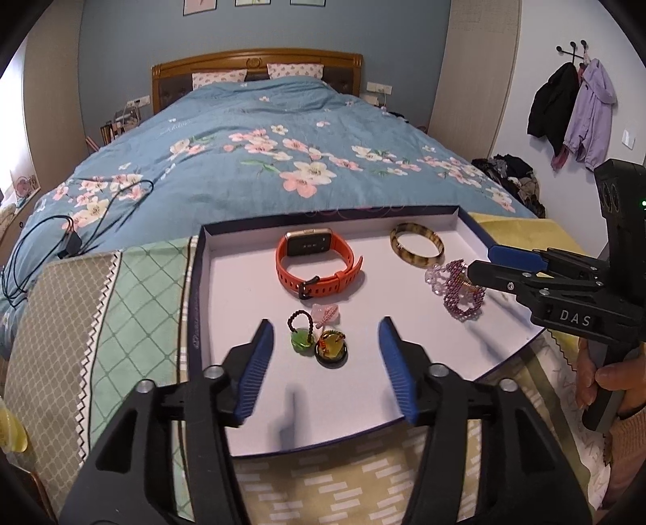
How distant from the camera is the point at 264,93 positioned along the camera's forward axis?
4.443 feet

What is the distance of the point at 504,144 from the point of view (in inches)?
54.50

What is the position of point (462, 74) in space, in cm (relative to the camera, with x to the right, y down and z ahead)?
(125.3, -170.8, 154.2)

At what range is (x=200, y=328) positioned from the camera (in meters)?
0.144

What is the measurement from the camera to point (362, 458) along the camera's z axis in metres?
0.112

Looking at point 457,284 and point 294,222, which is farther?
point 294,222

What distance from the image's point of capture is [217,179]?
1.373ft

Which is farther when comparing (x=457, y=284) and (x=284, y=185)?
(x=284, y=185)

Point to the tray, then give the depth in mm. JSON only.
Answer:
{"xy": [259, 283], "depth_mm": 200}

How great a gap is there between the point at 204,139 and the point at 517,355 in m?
0.794

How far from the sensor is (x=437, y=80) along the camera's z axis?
1.870 m

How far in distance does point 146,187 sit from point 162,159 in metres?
0.132

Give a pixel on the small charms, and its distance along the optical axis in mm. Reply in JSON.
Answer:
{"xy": [319, 343], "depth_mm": 159}

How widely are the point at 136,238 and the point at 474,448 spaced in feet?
1.580

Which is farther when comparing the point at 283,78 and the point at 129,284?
the point at 283,78

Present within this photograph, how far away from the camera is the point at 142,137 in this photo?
754mm

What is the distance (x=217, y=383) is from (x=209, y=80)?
6.811ft

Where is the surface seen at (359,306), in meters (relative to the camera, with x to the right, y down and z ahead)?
(0.027, 0.037, 0.194)

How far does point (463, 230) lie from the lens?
0.918 feet
